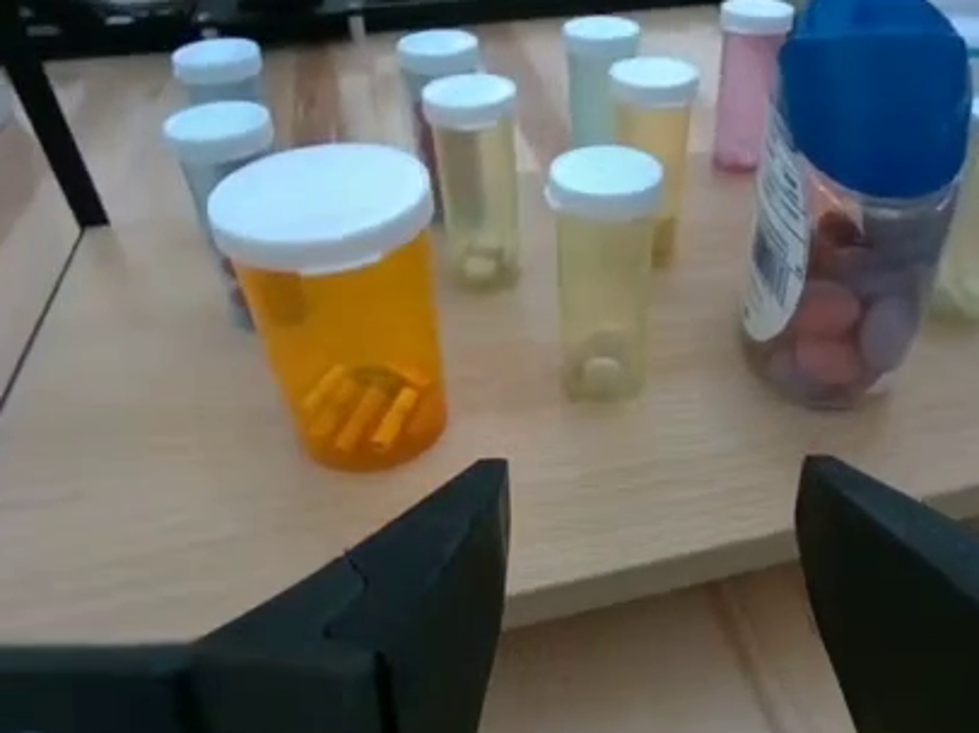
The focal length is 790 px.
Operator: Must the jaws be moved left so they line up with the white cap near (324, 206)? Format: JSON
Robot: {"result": true}
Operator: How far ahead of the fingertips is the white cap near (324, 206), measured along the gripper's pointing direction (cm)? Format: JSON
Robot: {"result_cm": 6.6}
